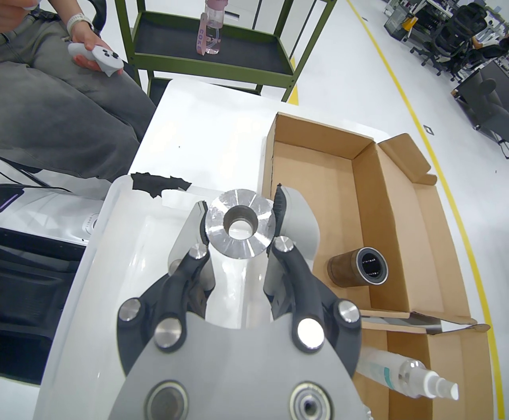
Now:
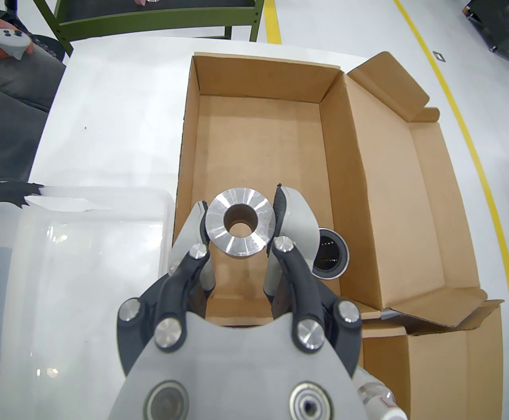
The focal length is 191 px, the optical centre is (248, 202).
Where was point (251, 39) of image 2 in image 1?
[283, 99]
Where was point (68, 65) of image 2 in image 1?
[165, 94]
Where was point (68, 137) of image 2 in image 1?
[164, 150]
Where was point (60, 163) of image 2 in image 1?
[155, 170]
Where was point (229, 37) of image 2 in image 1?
[259, 93]
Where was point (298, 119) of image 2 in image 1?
[337, 169]
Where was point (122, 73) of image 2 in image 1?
[209, 111]
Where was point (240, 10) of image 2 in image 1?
[281, 76]
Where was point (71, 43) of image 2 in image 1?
[139, 70]
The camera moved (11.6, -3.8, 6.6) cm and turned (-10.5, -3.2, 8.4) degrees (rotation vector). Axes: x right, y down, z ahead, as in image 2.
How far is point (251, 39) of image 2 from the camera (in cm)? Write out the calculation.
Match in image 1: (283, 99)
Lens distortion: too large to triangulate
Estimated depth ≈ 69.8 cm
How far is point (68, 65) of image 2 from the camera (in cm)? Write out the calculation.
Match in image 1: (165, 94)
Lens distortion: too large to triangulate
Estimated depth ≈ 30.2 cm
